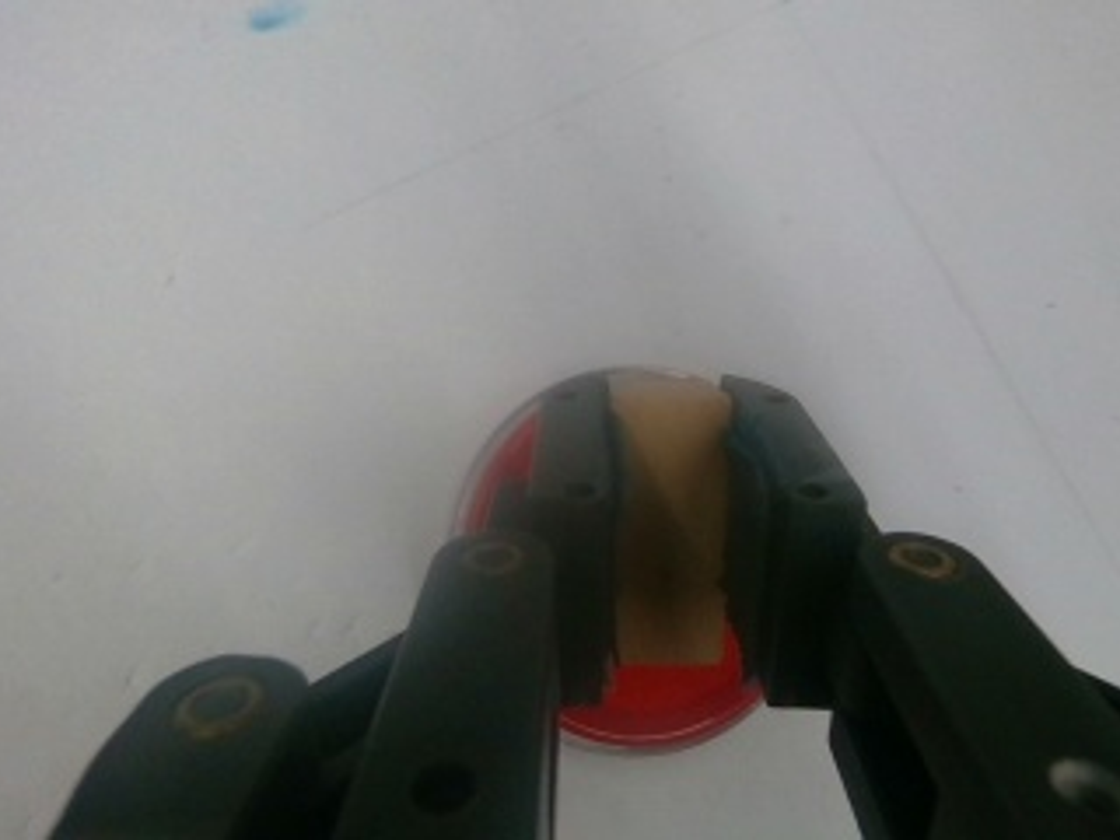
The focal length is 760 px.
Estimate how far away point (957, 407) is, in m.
0.197
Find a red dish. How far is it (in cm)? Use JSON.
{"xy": [656, 705], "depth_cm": 15.4}
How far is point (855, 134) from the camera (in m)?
0.199
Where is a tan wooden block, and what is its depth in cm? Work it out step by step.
Pixel: (670, 509)
Endpoints: (670, 376), (670, 666)
Apparent size = 666 - 376 = 290 px
Real size ≈ 4.0 cm
Distance = focal length × real size / apparent size = 760 × 4.0 / 290 = 10.5 cm
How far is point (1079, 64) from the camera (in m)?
0.219
